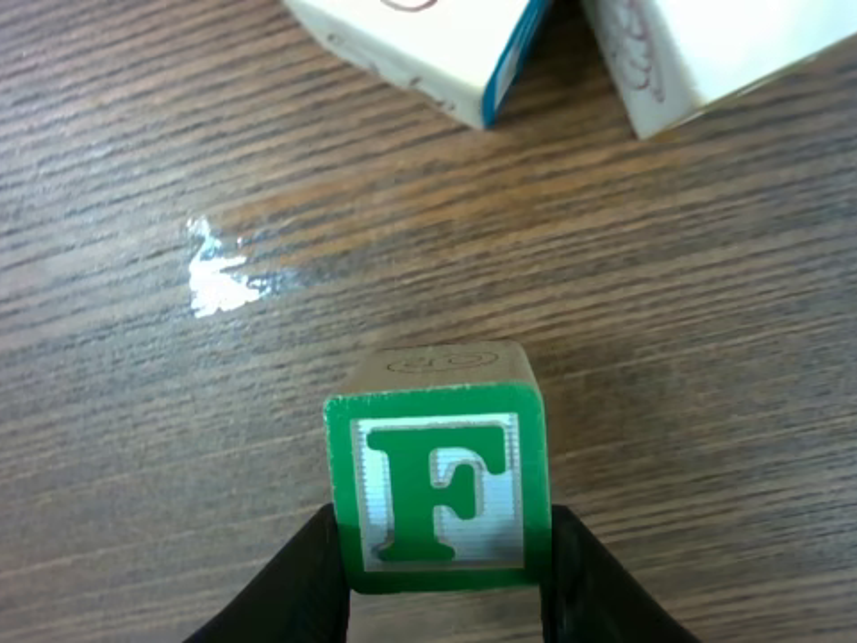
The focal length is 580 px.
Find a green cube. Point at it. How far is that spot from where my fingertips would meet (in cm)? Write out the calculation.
Where the fingertips would meet: pixel (445, 533), depth: about 9.5 cm
Green cube: pixel (434, 413), depth: about 7.8 cm
Ahead = object depth - fingertip depth = 7.8 - 9.5 = -1.7 cm
Right of the fingertips: about -0.1 cm
Down from the fingertips: about -2.2 cm
Straight-line distance = sqrt(ahead^2 + right^2 + down^2) = sqrt((-1.7)^2 + (-0.1)^2 + (-2.2)^2) = 2.8 cm
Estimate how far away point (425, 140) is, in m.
0.101
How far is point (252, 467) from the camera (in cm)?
11.4
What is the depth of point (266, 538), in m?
0.116
